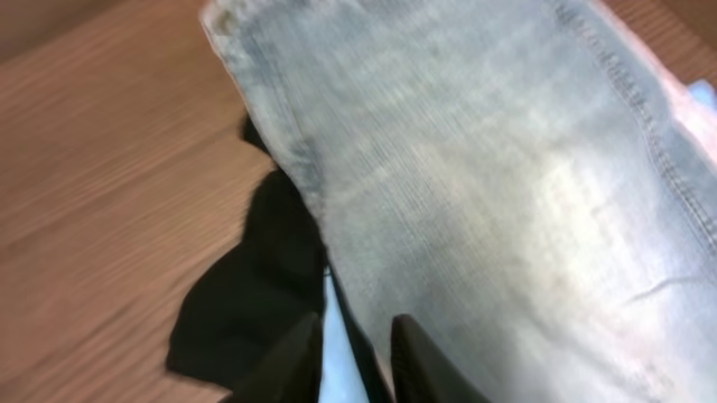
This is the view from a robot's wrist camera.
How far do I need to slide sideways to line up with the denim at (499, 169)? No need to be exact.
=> Right: 76 mm
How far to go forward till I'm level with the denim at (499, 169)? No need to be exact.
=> Roughly 112 mm
